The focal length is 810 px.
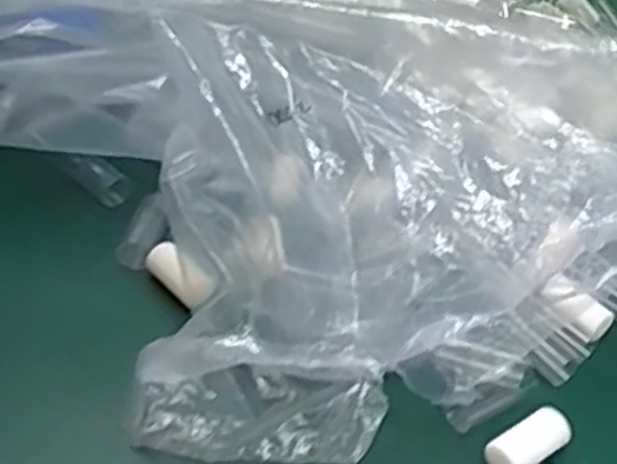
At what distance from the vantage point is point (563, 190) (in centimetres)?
41.1

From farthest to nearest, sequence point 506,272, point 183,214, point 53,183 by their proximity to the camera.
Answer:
point 53,183, point 183,214, point 506,272

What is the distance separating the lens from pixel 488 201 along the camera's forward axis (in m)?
0.405

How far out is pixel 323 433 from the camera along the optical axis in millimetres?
394

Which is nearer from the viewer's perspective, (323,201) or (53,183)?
(323,201)

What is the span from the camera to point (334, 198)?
42.5cm

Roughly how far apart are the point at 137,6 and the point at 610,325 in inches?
13.34

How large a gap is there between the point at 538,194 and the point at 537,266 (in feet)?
0.124

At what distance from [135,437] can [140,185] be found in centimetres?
17.9

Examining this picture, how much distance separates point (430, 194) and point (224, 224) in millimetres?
132

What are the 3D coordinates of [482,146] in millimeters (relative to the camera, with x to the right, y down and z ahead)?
(92, -45, 422)

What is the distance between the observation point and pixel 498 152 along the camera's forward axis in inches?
16.57

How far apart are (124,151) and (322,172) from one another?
169 mm

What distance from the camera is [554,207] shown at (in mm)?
406

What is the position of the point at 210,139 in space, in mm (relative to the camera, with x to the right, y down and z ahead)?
(-56, -53, 465)

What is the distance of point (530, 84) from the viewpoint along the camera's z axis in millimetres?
596

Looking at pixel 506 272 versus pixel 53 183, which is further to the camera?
pixel 53 183

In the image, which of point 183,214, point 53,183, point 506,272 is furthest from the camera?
point 53,183

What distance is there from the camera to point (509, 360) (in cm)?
41.1

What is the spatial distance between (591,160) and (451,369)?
131mm

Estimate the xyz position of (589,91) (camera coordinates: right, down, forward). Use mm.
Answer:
(209, -105, 587)

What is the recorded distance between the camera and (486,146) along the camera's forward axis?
16.66 inches
